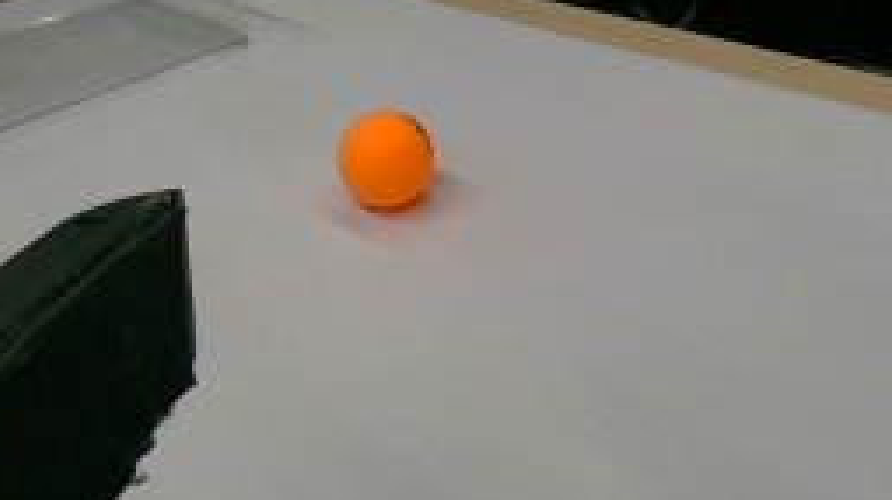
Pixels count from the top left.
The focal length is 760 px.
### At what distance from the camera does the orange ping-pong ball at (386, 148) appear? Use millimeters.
Looks like 301 mm.

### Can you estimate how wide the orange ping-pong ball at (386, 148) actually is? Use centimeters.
Something like 3.8 cm.

